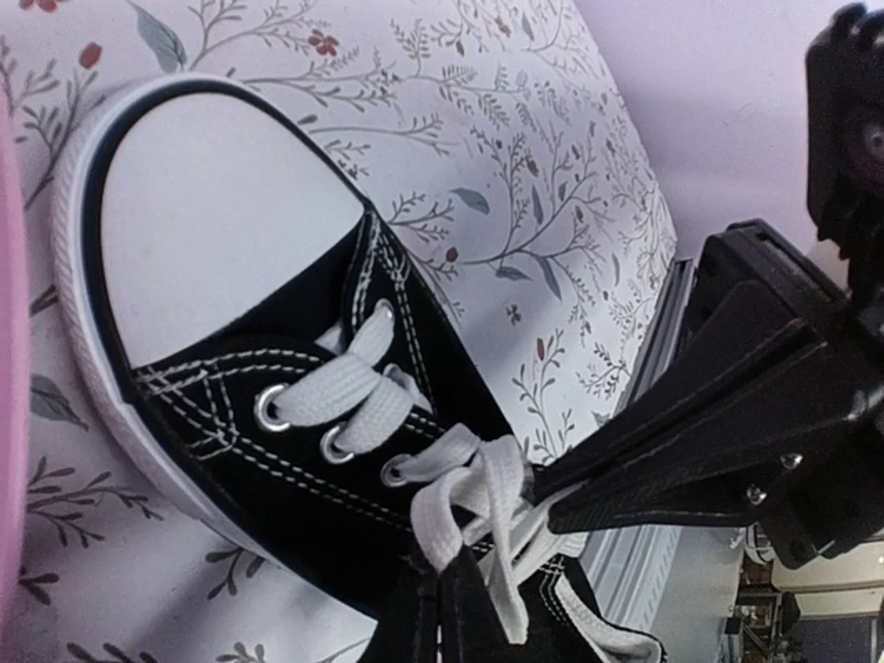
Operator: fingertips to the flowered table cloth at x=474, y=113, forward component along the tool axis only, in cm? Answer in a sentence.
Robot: Counting only the direction the gripper points, the flowered table cloth at x=474, y=113 is ahead of the jaw tips by 18.5 centimeters.
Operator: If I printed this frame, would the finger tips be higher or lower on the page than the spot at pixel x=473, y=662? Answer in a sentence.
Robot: In the frame, the finger tips appear higher than the spot at pixel x=473, y=662.
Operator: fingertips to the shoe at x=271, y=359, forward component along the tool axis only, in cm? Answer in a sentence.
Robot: Counting only the direction the gripper points, the shoe at x=271, y=359 is ahead of the jaw tips by 0.7 centimeters.
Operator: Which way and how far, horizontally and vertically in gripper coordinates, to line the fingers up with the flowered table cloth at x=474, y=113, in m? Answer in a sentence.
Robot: To line the gripper up with the flowered table cloth at x=474, y=113 in its own frame, it should move 0.017 meters to the right and 0.088 meters up.
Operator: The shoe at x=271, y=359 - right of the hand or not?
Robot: No
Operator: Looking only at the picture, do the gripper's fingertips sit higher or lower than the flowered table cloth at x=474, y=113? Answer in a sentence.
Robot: In the picture, the gripper's fingertips appear lower than the flowered table cloth at x=474, y=113.
